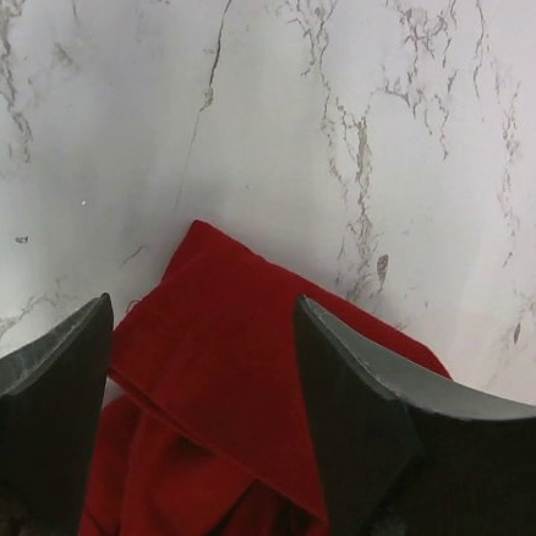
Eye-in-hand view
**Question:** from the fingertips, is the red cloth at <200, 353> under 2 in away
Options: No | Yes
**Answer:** Yes

